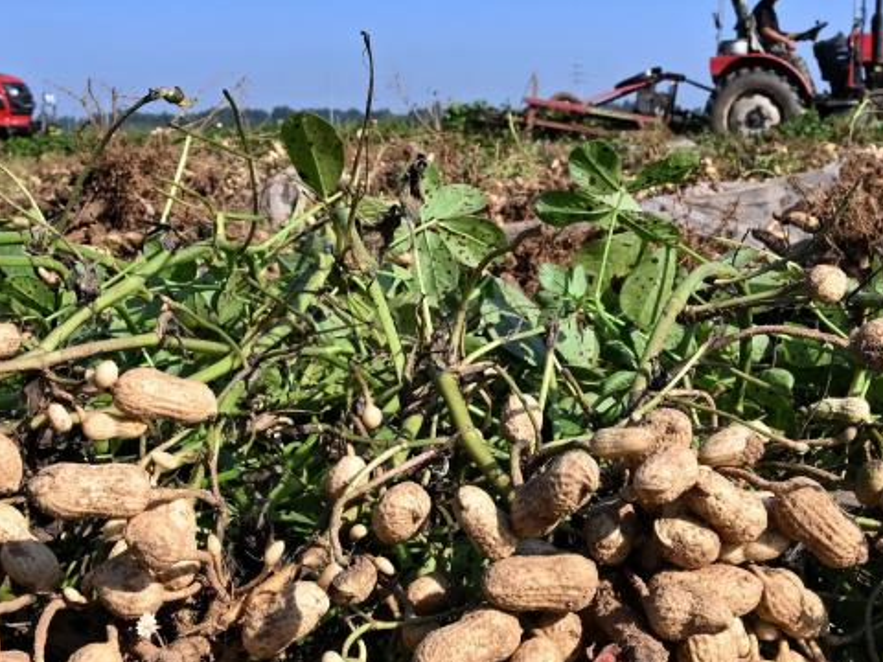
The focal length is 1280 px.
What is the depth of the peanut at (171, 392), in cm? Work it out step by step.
Edges: (111, 390), (218, 401)
Physical size ≈ 4.0 cm
Size in the image = sqrt((218 - 111)^2 + (401 - 390)^2) = 108 px
Depth = focal length * physical size / size in the image = 1280 * 4.0 / 108 = 47.4 cm
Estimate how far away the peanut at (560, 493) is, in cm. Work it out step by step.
Edges: (511, 525), (596, 461)
Physical size ≈ 3.6 cm
Size in the image = sqrt((596 - 511)^2 + (525 - 461)^2) = 106 px
Depth = focal length * physical size / size in the image = 1280 * 3.6 / 106 = 43.5 cm
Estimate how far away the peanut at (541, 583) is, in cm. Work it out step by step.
Edges: (482, 584), (600, 582)
Physical size ≈ 3.9 cm
Size in the image = sqrt((600 - 482)^2 + (584 - 582)^2) = 118 px
Depth = focal length * physical size / size in the image = 1280 * 3.9 / 118 = 42.3 cm
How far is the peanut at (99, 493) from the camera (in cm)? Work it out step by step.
Edges: (27, 490), (155, 490)
Physical size ≈ 4.4 cm
Size in the image = 155 - 27 = 128 px
Depth = focal length * physical size / size in the image = 1280 * 4.4 / 128 = 44.0 cm
